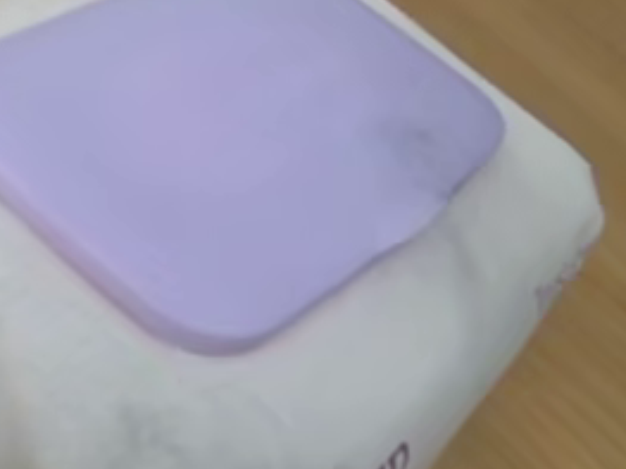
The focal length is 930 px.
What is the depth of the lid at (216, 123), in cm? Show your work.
True span ~ 6.8 cm
Edges: (85, 5), (371, 263)
Apparent span = sqrt((371 - 85)**2 + (263 - 5)**2) = 385 px
Distance from the camera = focal length * true span / apparent span = 930 * 6.8 / 385 = 16.4 cm
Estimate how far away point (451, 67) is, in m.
0.196
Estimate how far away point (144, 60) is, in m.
0.158
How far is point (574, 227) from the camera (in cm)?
19.9
